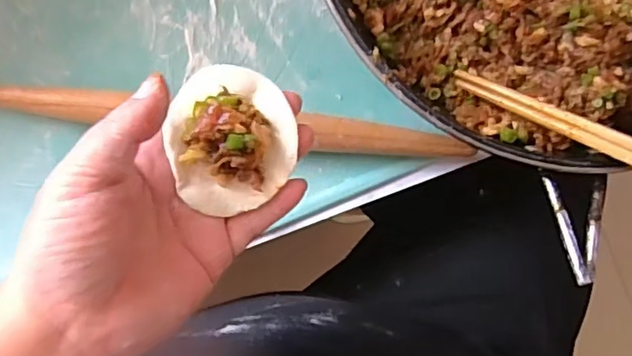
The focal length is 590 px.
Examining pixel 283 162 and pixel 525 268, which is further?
pixel 525 268

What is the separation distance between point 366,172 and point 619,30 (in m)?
0.17

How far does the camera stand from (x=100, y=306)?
0.22 m

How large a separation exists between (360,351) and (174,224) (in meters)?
0.15

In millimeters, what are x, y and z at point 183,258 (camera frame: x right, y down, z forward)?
(-59, 36, 260)

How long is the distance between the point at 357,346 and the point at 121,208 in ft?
0.60

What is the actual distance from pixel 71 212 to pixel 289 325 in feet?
0.58

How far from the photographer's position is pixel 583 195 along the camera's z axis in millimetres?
326

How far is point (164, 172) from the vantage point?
260 millimetres

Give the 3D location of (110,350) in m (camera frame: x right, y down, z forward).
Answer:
(-0.079, 0.066, 0.225)

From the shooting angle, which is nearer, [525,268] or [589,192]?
[589,192]

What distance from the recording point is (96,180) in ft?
0.71

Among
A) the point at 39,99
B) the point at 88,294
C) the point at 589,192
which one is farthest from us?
the point at 39,99

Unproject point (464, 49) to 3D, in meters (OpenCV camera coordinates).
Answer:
(0.093, -0.081, 0.367)

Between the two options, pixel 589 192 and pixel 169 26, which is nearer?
pixel 589 192

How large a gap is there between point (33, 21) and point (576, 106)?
0.35m

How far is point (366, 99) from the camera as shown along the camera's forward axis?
1.340 ft

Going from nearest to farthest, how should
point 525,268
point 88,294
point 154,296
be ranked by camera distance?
point 88,294
point 154,296
point 525,268

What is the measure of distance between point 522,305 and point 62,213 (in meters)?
0.35

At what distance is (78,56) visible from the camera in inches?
15.42

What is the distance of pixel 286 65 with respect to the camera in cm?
40.5

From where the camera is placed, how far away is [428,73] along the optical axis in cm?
37.1

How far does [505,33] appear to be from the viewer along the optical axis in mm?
356
